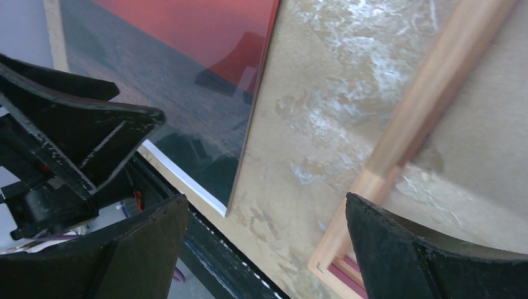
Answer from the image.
### In image terms, is the pane at x=179, y=49 left of the end effector? Yes or no?
Yes.

### Is the gripper going to be short of the pane at x=179, y=49 even after moving 5 in in the direction it points? Yes or no?
Yes.

